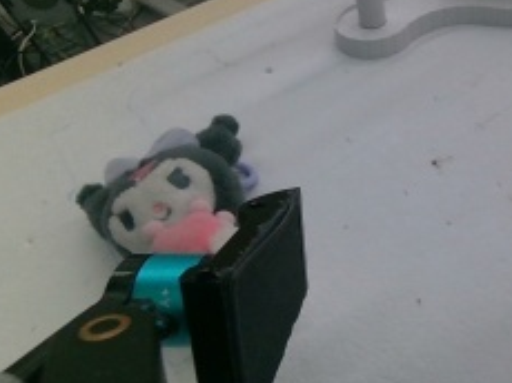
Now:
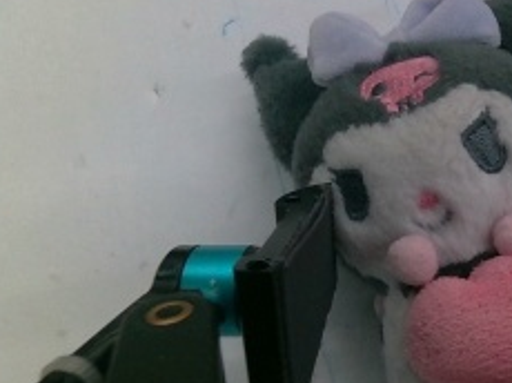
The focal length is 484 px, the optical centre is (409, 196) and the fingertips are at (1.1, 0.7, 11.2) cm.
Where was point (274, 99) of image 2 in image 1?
[93, 207]
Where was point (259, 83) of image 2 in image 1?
[86, 206]
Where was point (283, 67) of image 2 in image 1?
[96, 193]
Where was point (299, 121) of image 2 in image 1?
[103, 207]
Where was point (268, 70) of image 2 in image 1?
[90, 198]
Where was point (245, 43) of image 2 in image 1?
[77, 192]
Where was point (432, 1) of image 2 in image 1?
[163, 137]
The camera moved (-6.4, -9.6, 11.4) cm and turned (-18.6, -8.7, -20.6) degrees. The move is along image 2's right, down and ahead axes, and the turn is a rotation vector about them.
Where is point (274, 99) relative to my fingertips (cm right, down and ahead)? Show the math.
Match in image 1: (93, 207)
Lens distortion: small
With the camera's turn undone = (93, 207) rotated by (18.6, 8.7, 20.6) degrees = (212, -48)
Disparity in y = -48 - 99 = -147 px
Pixels from centre = -48 - 196 = -244 px
Depth = (focal length * move down - pixels from centre * move ahead) / disparity = (484 * (-9.6) - (-244) * 11.4) / (-147) = (-4646.4 - (-2781.6)) / (-147) = -1864.8 / (-147) = 12.7 cm
Right of the camera = (x - centre x) * depth / focal length = (274 - 409) * 12.7 / 484 = -3.5 cm
Down from the camera = (y - centre y) * depth / focal length = (99 - 196) * 12.7 / 484 = -2.5 cm
Offset = (right, down, depth) - fingertips = (-3.5, -2.5, 12.7) - (1.1, 0.7, 11.2) = (-4.6, -3.2, 1.5) cm
If I closed now, would that point be between the fingertips? no
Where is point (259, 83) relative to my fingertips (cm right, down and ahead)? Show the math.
Match in image 1: (86, 206)
Lens distortion: small
With the camera's turn undone = (86, 206) rotated by (18.6, 8.7, 20.6) degrees = (206, -51)
Disparity in y = -51 - 83 = -134 px
Pixels from centre = -51 - 196 = -247 px
Depth = (focal length * move down - pixels from centre * move ahead) / disparity = (484 * (-9.6) - (-247) * 11.4) / (-134) = (-4646.4 - (-2815.8)) / (-134) = -1830.6 / (-134) = 13.7 cm
Right of the camera = (x - centre x) * depth / focal length = (259 - 409) * 13.7 / 484 = -4.2 cm
Down from the camera = (y - centre y) * depth / focal length = (83 - 196) * 13.7 / 484 = -3.2 cm
Offset = (right, down, depth) - fingertips = (-4.2, -3.2, 13.7) - (1.1, 0.7, 11.2) = (-5.3, -3.9, 2.5) cm
If I closed now, would that point be between the fingertips? no
